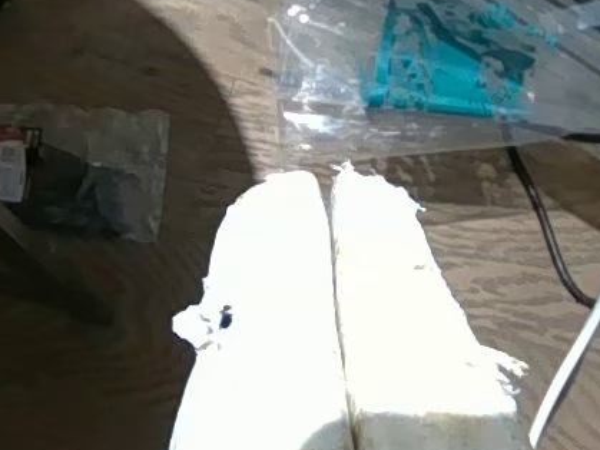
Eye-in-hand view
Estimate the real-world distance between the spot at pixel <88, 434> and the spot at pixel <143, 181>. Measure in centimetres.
approx 19.4 cm
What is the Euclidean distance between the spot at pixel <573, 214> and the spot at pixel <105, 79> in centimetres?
That's roughly 37.3 cm.
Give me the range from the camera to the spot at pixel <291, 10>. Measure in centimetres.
Estimated at 60.0 cm.
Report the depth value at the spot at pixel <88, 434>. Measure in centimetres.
64.9 cm from the camera.
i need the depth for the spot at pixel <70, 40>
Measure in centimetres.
Maybe 73.4 cm.
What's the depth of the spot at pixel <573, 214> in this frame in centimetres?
Close to 69.4 cm.
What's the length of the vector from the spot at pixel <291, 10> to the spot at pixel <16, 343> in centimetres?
Looks like 31.0 cm.
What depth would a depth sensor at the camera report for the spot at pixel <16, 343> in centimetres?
The spot at pixel <16, 343> sits about 66.5 cm away.
